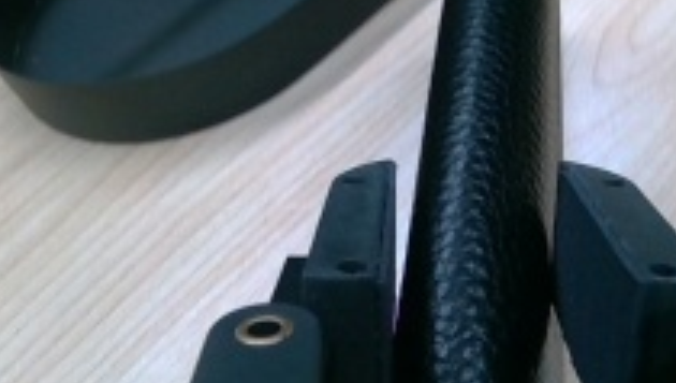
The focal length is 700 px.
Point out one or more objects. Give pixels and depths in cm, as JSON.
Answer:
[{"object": "case", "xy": [503, 37], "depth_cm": 13.0}]

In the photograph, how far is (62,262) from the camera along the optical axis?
0.24 meters

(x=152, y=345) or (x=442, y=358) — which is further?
(x=152, y=345)

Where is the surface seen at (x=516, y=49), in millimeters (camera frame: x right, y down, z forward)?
(34, -27, 128)

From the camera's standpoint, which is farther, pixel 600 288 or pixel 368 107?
pixel 368 107

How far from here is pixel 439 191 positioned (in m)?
0.10

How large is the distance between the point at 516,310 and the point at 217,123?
18.4 centimetres

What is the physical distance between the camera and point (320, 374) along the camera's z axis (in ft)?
0.22

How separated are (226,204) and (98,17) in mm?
131

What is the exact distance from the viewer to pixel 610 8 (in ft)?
0.81

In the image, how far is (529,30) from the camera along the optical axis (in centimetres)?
13.4

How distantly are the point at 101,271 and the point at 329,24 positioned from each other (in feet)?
0.38

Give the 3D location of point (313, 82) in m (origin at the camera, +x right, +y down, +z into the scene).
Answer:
(-0.008, -0.040, 0.260)

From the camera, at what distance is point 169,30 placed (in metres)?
0.30

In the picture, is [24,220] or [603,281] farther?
[24,220]

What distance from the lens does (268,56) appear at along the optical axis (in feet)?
0.81

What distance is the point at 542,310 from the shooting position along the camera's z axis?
93 mm
